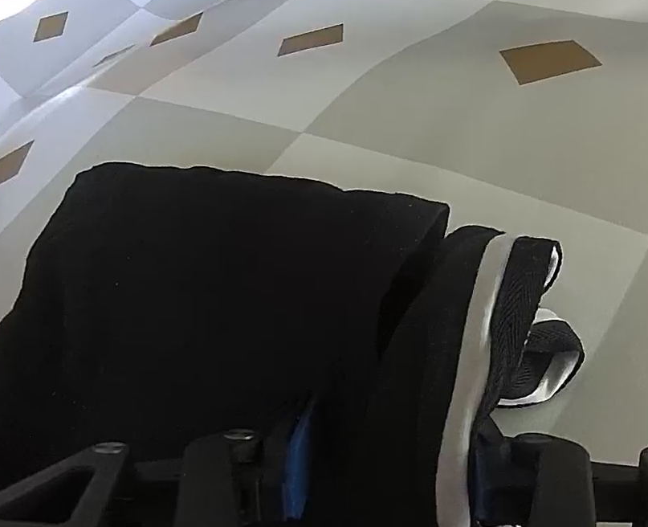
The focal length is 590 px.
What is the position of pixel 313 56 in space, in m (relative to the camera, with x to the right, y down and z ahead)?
(-0.008, -0.129, 0.359)

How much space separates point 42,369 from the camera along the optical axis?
0.615 ft

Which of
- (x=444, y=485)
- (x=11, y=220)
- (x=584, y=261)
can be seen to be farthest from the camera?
(x=11, y=220)

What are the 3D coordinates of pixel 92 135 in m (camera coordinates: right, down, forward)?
(-0.163, -0.089, 0.391)

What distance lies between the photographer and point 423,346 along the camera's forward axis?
116 millimetres

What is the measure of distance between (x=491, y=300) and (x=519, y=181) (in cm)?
12.1

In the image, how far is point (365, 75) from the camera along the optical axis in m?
0.311

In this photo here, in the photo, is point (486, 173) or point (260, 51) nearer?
point (486, 173)

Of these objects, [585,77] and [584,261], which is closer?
[584,261]

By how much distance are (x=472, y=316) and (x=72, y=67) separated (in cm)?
68.5

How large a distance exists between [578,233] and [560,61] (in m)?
0.115

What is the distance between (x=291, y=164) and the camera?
281 mm

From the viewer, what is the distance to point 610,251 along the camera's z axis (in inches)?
7.41

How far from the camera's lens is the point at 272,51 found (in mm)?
389

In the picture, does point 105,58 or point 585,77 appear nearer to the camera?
point 585,77

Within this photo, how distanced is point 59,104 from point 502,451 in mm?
479

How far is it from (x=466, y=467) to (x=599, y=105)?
19.7cm

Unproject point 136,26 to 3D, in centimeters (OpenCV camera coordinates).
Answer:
(-23.9, -29.4, 68.2)

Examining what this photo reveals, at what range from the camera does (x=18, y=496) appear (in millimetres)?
72

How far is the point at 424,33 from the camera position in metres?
0.350

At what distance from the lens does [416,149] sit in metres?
0.256

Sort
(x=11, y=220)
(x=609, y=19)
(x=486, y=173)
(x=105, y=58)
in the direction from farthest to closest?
(x=105, y=58), (x=11, y=220), (x=609, y=19), (x=486, y=173)

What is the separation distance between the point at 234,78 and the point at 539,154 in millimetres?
215
